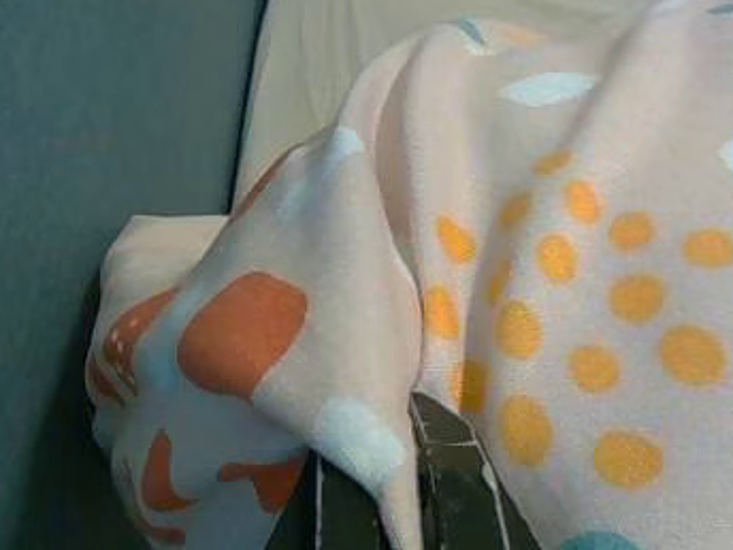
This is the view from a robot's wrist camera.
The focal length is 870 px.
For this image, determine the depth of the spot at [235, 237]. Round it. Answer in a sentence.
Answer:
Along the camera's viewing axis, the spot at [235, 237] is 12cm out.
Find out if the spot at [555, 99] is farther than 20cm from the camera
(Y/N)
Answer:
N
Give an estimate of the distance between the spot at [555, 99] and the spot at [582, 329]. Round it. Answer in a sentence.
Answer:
The spot at [582, 329] lies at a distance from the spot at [555, 99] of about 5cm.
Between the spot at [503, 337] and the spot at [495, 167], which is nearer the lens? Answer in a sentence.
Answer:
In this photo, of the spot at [495, 167] and the spot at [503, 337], the one closer to the camera is the spot at [503, 337].
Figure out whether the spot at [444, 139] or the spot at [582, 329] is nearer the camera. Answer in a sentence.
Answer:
Comparing the spot at [582, 329] and the spot at [444, 139], the smaller distance from the camera belongs to the spot at [582, 329].
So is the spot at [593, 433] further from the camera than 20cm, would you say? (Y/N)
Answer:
N
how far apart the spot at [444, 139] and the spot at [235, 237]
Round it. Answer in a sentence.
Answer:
The straight-line distance between the spot at [444, 139] and the spot at [235, 237] is 4cm.
